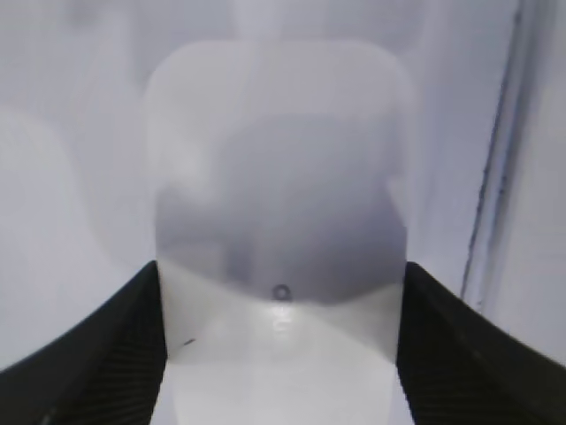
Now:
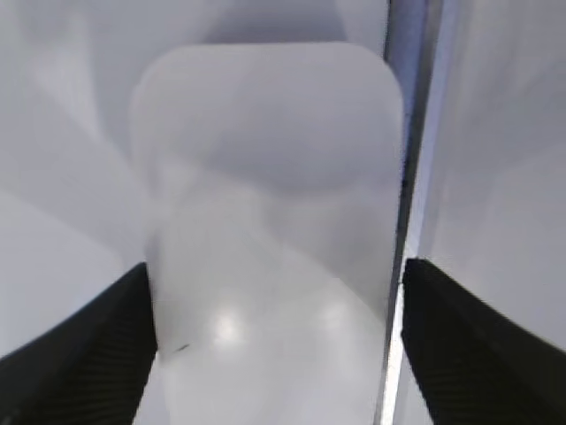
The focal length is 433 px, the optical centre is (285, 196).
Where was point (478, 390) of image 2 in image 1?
on the gripper
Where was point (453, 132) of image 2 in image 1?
[531, 172]
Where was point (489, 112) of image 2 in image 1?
[552, 161]
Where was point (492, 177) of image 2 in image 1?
[552, 205]
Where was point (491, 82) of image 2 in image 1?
[553, 143]
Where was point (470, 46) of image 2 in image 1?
[543, 120]
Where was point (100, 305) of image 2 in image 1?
on the gripper
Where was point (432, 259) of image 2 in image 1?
[514, 263]
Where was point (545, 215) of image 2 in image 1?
out of view
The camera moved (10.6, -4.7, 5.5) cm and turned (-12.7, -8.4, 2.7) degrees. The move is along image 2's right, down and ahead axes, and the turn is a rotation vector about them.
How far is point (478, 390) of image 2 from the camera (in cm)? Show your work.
Match in image 1: it moves with the camera, so can't triangulate
Depth ≈ 8.0 cm
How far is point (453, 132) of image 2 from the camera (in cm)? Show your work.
Match in image 1: (531, 172)
Lens distortion: small
With the camera's turn undone = (531, 172) rotated by (12.7, 8.4, -2.7) degrees = (633, 49)
Shift in x = 633 - 453 = 180 px
Pixels from centre = 633 - 285 = 348 px
Depth = (focal length × move right - pixels from centre × move ahead) / shift = (433 × 10.6 - 348 × 5.5) / 180 = (4589.8 - 1914) / 180 = 2675.8 / 180 = 14.9 cm
